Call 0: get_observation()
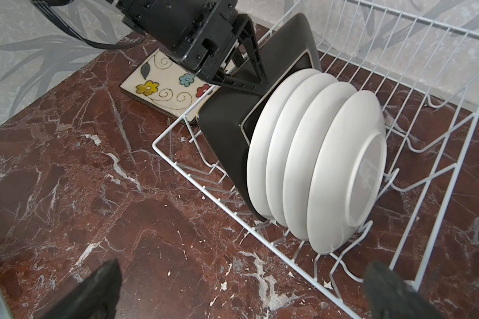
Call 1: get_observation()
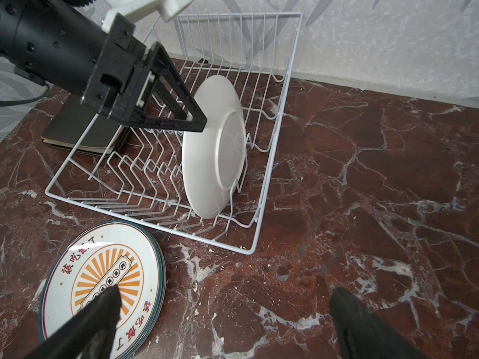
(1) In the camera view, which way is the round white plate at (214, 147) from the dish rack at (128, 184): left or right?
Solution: right
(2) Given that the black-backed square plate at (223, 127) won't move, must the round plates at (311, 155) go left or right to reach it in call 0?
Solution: left
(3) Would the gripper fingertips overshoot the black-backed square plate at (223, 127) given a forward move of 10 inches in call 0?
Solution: Yes.
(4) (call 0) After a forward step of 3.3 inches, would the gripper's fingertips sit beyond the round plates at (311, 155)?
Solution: No.
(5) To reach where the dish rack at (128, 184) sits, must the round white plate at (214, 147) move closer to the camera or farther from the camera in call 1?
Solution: farther
